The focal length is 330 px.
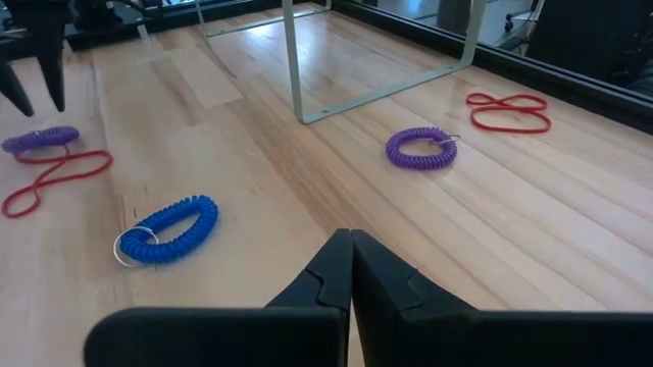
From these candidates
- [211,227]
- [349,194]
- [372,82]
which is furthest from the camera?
[372,82]

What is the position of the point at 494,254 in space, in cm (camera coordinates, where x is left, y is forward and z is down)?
(-9.8, 18.8, 3.9)

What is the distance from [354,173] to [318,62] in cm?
22.0

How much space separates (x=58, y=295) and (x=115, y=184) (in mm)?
94

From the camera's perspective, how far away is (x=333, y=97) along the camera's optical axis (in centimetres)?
33.9

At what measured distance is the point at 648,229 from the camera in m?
0.196

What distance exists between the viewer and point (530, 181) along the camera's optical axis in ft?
0.759

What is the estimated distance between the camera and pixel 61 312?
0.566ft

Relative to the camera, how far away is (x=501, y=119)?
0.965ft

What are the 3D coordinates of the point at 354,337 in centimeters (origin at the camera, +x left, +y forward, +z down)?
(-1.5, 15.6, 7.2)

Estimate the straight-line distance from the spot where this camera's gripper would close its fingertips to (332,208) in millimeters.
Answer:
112

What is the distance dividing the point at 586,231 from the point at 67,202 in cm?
34.6

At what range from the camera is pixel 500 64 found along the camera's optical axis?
356 mm

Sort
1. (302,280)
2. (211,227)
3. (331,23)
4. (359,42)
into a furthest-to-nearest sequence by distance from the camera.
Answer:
(331,23) → (359,42) → (211,227) → (302,280)

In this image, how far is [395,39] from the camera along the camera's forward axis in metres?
0.459

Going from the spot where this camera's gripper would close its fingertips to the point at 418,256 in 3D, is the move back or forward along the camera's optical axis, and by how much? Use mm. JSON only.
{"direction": "forward", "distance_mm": 80}

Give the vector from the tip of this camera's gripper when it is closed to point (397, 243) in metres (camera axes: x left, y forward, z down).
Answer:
(-0.033, 0.088, 0.016)

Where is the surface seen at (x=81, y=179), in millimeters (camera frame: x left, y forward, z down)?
(189, 256, -4)

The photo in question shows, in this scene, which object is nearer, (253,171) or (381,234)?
(381,234)

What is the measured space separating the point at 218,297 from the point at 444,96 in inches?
10.95

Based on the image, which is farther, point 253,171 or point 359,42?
point 359,42

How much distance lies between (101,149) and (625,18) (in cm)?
225.6

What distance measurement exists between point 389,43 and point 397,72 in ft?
0.326

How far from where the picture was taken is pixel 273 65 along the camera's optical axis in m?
0.408

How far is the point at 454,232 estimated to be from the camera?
20.1 centimetres

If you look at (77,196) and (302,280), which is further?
(77,196)

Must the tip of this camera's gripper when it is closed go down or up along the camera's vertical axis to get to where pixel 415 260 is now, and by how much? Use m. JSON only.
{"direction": "down", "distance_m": 0.024}
